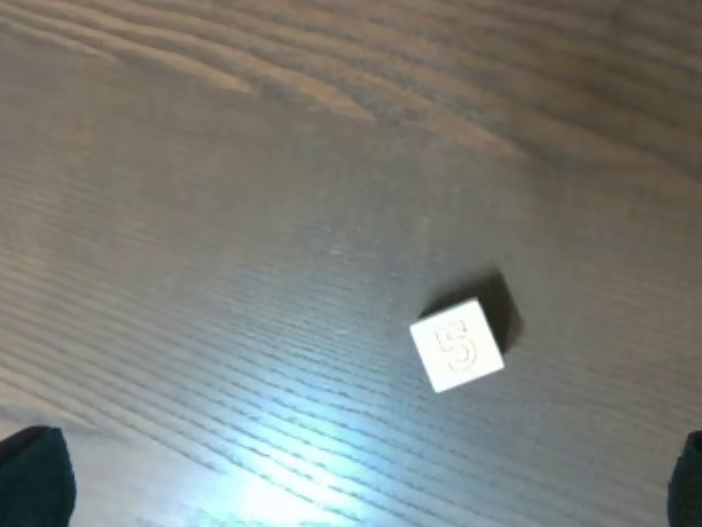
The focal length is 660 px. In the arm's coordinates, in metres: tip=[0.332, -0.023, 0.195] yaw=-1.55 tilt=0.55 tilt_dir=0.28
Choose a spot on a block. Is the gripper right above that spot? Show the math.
Block: pixel (455, 342)
Spot straight below the gripper: (427, 348)
Offset right in the picture ≈ 0.011 m
Offset up in the picture ≈ 0.003 m
Picture right, in the arm's axes = (cos(yaw), sin(yaw)) = (cos(-1.55), sin(-1.55)) = (0.021, -1.000)
Picture up, in the arm's axes = (-sin(yaw), cos(yaw)) = (1.000, 0.021)
Move = offset right × picture right + offset up × picture up = 0.011 × (0.021, -1.000) + 0.003 × (1.000, 0.021) = (0.003, -0.011) m
Target = tip + move = (0.332, -0.023) + (0.003, -0.011) = (0.335, -0.034) m
Length of the move = √(0.003² + (-0.011)²) = 0.011 m
Lined up (within 0.02 m)? 0.011 < 0.02, so yes
